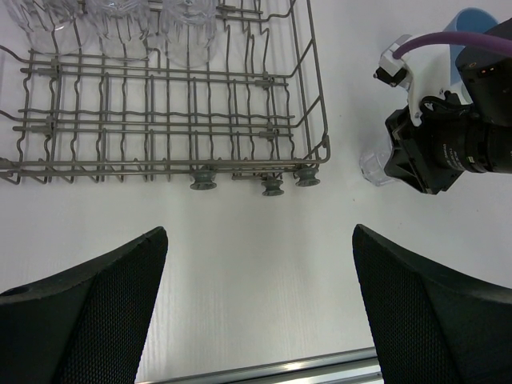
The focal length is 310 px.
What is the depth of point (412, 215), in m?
0.48
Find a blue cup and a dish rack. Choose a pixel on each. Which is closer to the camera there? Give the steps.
Blue cup: pixel (472, 19), depth ≈ 45.1 cm
Dish rack: pixel (100, 118), depth ≈ 41.0 cm
Compare the depths: 41.0 < 45.1
Closer: dish rack
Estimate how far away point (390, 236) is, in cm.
46.8
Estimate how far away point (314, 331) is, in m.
0.41
